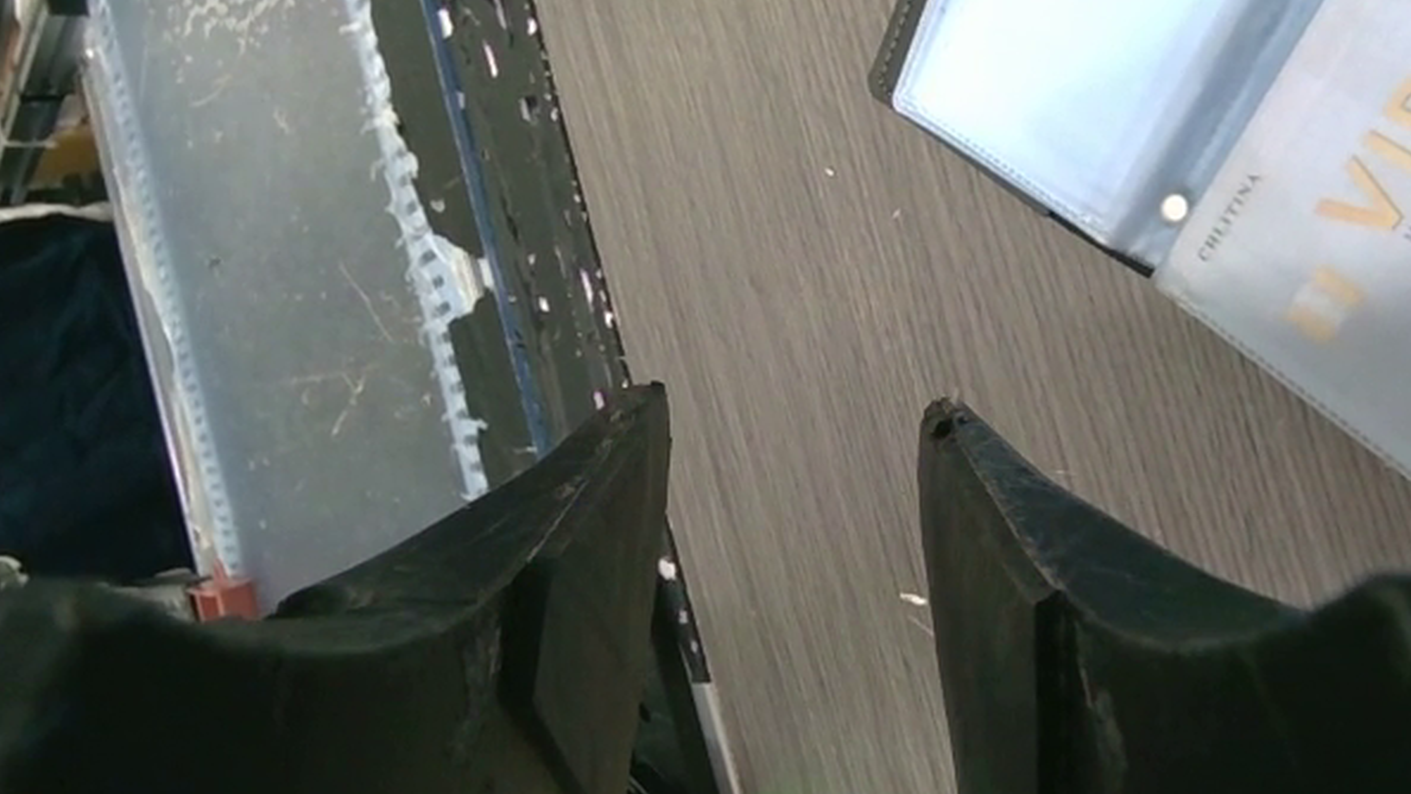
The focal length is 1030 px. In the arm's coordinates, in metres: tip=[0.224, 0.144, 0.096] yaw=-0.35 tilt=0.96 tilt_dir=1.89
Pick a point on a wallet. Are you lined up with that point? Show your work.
Wallet: pixel (1364, 10)
Spot straight below the gripper: (1084, 325)
Gap right in the picture ≈ 0.054 m
Gap up in the picture ≈ 0.060 m
Picture right, in the arm's axes = (cos(yaw), sin(yaw)) = (cos(-0.35), sin(-0.35)) = (0.939, -0.343)
Picture up, in the arm's axes = (-sin(yaw), cos(yaw)) = (0.343, 0.939)
Move = gap right × picture right + gap up × picture up = 0.054 × (0.939, -0.343) + 0.060 × (0.343, 0.939) = (0.071, 0.038) m
New position = tip + move = (0.224, 0.144) + (0.071, 0.038) = (0.295, 0.182) m
Length of the move = √(0.071² + 0.038²) = 0.081 m
Lined up (within 0.02 m)? 0.081 ≥ 0.02, so no
